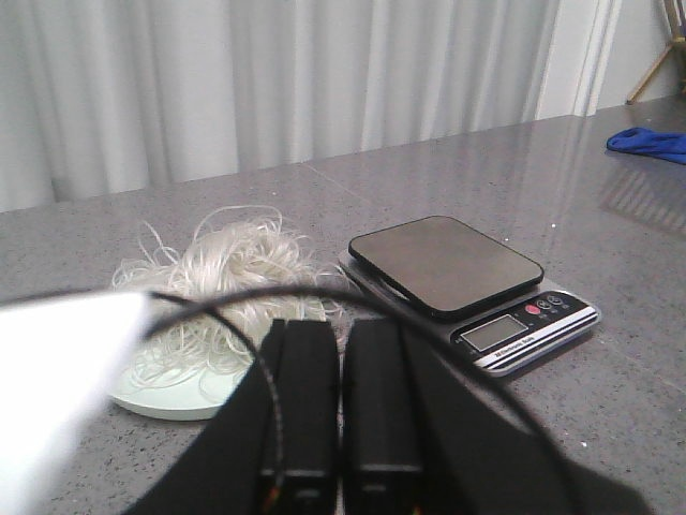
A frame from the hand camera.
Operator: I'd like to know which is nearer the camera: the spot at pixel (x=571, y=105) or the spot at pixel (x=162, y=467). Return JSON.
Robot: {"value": "spot at pixel (x=162, y=467)"}
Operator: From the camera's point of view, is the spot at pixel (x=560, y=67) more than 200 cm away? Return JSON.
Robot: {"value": false}
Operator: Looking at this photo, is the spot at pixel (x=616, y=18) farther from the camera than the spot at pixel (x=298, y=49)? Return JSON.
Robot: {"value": true}
